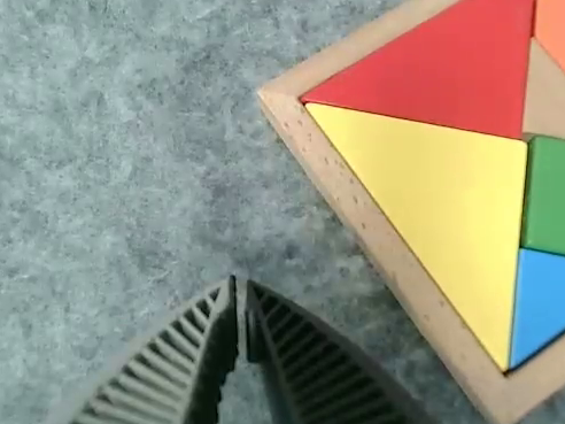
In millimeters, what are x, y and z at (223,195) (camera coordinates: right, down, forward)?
(-19, -5, 164)

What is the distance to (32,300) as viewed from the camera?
0.16 m

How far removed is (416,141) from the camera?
15.8 centimetres

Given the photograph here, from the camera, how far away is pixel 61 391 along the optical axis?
0.15 m

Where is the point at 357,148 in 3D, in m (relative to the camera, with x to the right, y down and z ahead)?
(0.023, -0.019, 0.158)

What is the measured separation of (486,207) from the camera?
5.97 inches

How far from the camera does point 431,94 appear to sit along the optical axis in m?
0.16

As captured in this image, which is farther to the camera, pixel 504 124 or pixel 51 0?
pixel 51 0

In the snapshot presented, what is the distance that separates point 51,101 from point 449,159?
5.12 inches

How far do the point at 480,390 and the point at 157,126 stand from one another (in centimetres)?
12.5

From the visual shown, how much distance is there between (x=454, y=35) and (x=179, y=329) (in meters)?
0.13

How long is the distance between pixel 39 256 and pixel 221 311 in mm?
76

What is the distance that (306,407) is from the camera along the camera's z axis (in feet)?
0.28

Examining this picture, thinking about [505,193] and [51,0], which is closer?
[505,193]

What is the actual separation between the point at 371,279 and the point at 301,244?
24 millimetres

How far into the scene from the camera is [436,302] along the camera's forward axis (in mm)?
144

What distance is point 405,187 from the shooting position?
0.15 metres

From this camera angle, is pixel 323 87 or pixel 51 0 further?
pixel 51 0

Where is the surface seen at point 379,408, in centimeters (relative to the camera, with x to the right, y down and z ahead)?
(1.6, 3.3, 8.6)

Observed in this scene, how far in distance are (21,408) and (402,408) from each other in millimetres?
115

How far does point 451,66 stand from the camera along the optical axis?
16.6 cm
